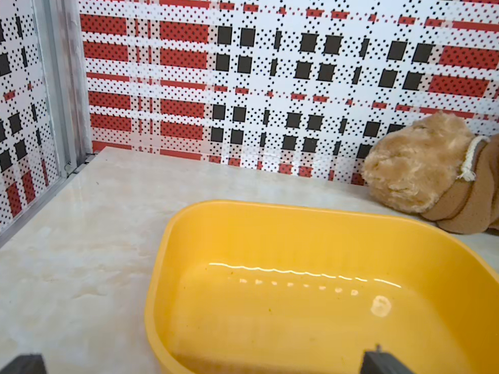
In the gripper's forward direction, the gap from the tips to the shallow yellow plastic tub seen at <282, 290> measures 17 cm.
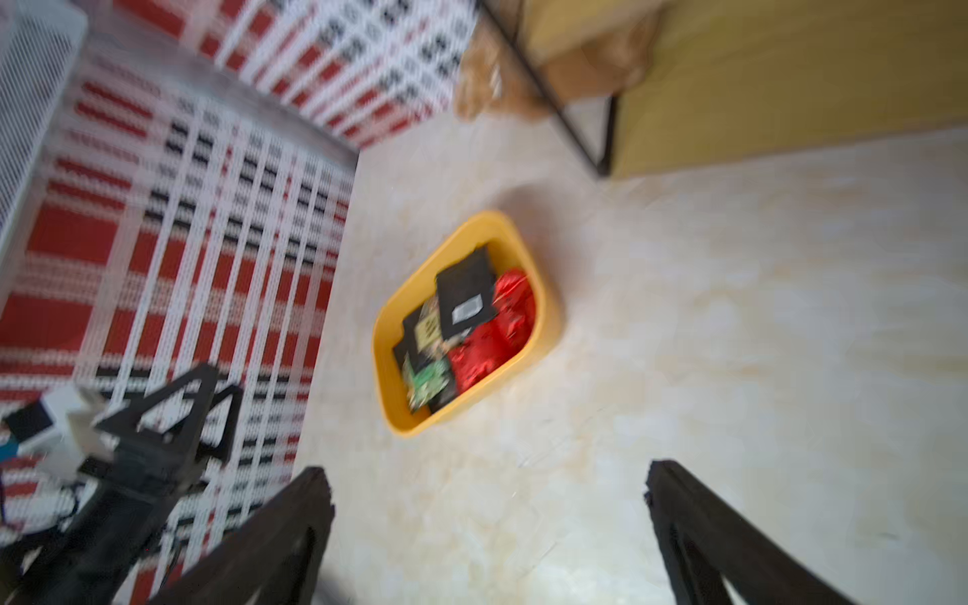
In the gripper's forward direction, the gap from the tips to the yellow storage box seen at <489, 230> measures 31 cm.
